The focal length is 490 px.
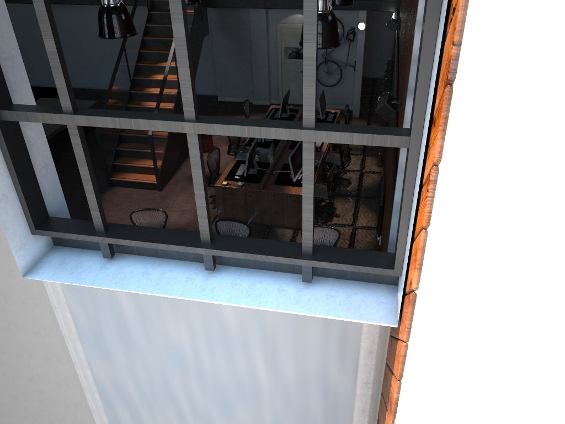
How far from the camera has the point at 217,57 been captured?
14041 mm

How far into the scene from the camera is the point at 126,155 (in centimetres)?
1058

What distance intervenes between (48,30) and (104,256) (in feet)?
4.69

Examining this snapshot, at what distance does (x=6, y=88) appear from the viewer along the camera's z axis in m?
2.77

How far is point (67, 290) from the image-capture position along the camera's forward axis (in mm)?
3994

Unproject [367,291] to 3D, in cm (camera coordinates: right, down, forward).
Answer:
(51, 48, 294)

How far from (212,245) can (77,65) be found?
48.4 ft

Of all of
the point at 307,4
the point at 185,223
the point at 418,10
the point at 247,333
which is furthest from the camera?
the point at 185,223

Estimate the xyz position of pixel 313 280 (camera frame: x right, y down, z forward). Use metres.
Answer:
(0.19, 0.42, 3.04)

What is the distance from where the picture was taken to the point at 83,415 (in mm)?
5007

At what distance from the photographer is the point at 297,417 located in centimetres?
430

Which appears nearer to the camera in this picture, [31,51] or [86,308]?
[86,308]

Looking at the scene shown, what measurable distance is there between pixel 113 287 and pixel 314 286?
123cm

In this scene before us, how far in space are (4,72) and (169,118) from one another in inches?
42.3

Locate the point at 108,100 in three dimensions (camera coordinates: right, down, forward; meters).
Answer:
(-3.57, -2.30, 10.06)

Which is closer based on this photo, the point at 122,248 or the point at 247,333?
the point at 122,248

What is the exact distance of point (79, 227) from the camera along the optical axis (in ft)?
10.3

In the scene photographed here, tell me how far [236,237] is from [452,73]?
1.71m

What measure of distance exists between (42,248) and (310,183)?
1.92 metres

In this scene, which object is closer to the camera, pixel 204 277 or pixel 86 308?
pixel 204 277

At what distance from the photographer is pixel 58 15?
1471 centimetres

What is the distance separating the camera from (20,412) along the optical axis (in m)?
5.23

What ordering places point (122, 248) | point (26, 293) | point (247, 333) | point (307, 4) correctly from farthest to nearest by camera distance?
point (26, 293) → point (247, 333) → point (122, 248) → point (307, 4)
